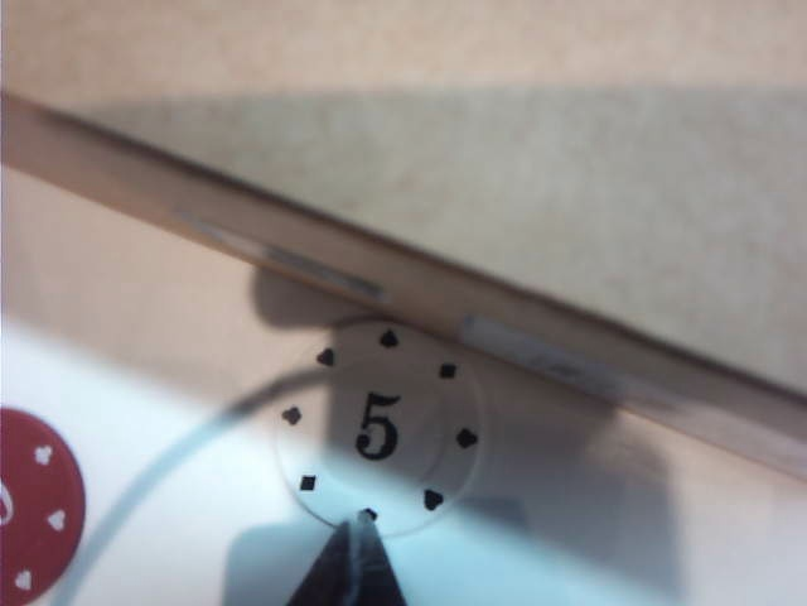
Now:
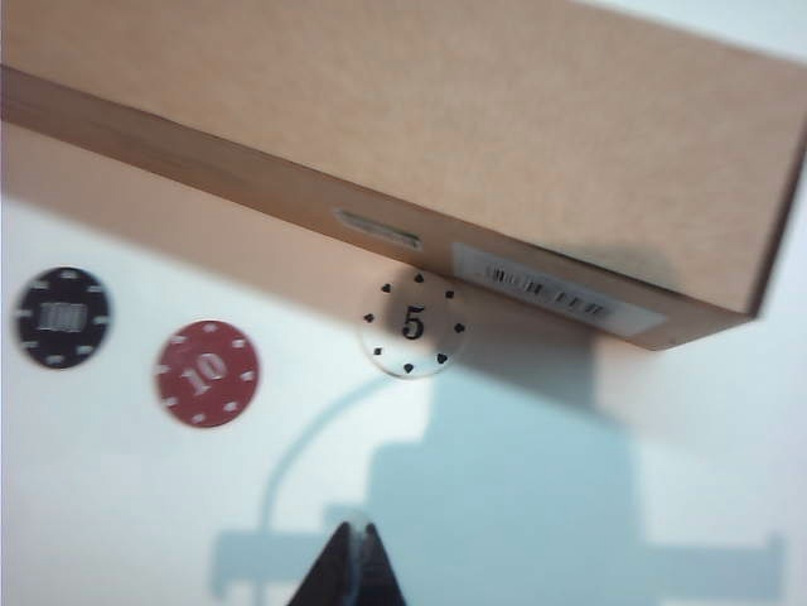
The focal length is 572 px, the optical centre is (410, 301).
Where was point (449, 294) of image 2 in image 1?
[447, 371]
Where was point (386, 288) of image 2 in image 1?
[326, 357]
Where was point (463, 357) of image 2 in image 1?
[470, 495]
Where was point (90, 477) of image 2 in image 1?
out of view
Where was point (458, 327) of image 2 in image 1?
[464, 437]
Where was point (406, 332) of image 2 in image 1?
[364, 445]
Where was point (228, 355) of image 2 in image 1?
[21, 478]
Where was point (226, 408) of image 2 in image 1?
[18, 583]
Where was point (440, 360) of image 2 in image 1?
[430, 504]
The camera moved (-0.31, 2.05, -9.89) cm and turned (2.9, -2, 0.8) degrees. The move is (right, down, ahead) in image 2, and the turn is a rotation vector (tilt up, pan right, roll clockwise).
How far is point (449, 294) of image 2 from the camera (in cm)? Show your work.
In image 1: (447, 371)
Lens distortion: small
Without the rotation = (447, 371) rotated by (-2.9, 2, -0.8) degrees = (469, 400)
Disparity in y = 400 − 294 = 106 px
Pixels from centre = 400 − 301 = 99 px
Depth = (focal length × move down − pixels from centre × move ahead) / disparity = (572 × 2.05 − 99 × (-9.89)) / 106 = (1172.6 − (-979.11)) / 106 = 2151.71 / 106 = 20.3 cm
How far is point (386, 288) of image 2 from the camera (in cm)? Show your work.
In image 1: (326, 357)
Lens distortion: small
Without the rotation = (326, 357) rotated by (-2.9, 2, -0.8) degrees = (347, 387)
Disparity in y = 387 − 288 = 99 px
Pixels from centre = 387 − 301 = 86 px
Depth = (focal length × move down − pixels from centre × move ahead) / disparity = (572 × 2.05 − 86 × (-9.89)) / 99 = (1172.6 − (-850.54)) / 99 = 2023.14 / 99 = 20.4 cm
